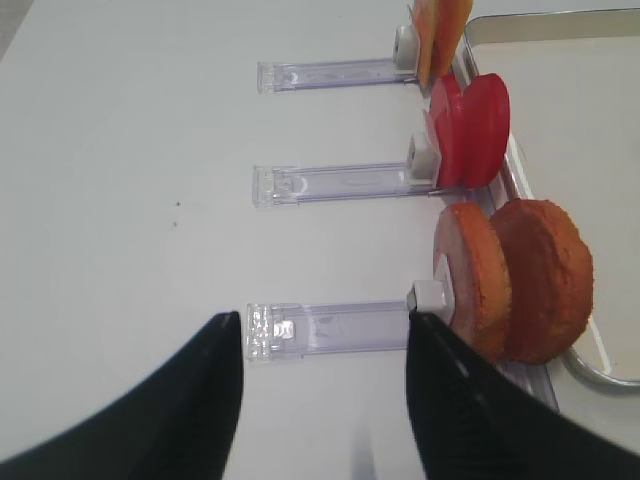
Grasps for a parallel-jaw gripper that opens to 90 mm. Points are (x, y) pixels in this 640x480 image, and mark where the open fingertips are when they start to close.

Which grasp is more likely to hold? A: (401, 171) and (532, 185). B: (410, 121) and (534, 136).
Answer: B

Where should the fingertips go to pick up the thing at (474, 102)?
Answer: [[421, 116], [521, 135]]

